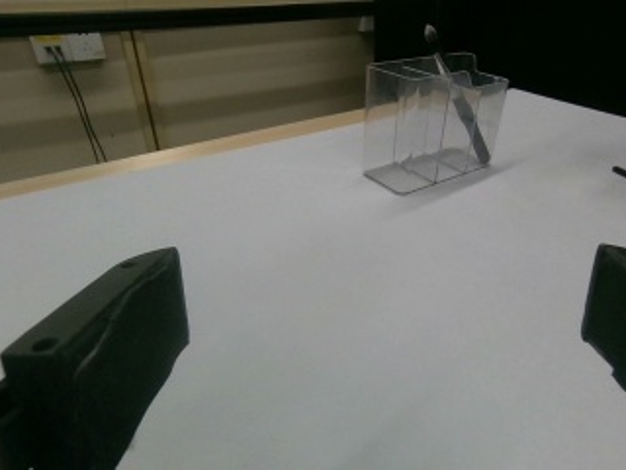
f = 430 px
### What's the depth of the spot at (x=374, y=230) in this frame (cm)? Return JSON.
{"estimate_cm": 32.4}

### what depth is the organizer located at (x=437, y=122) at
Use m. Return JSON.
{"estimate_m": 0.349}

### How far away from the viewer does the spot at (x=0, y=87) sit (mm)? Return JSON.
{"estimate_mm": 1188}

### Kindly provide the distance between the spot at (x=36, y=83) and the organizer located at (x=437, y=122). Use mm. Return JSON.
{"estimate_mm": 1279}

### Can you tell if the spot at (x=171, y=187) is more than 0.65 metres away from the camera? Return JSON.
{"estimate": false}

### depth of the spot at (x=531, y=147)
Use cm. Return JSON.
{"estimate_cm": 46.2}

